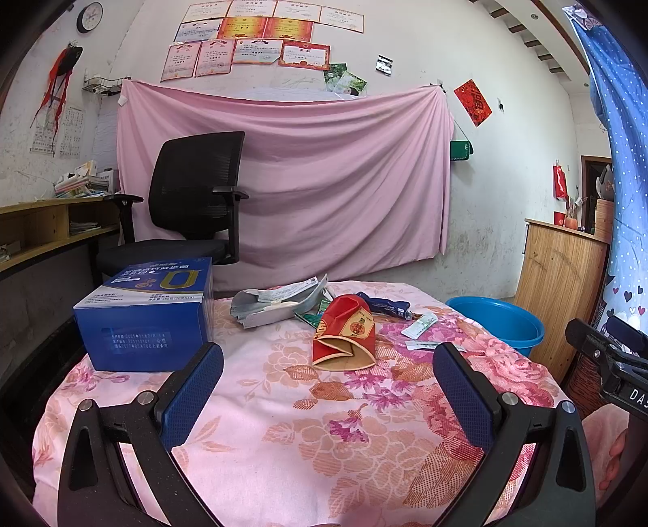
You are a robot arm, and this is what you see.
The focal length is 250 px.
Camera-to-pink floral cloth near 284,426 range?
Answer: ~6.1 inches.
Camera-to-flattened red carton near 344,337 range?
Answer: ~9.6 inches.
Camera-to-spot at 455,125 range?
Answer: ~47.0 inches.
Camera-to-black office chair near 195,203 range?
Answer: ~35.2 inches.
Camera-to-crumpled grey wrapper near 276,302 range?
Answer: ~14.0 inches.
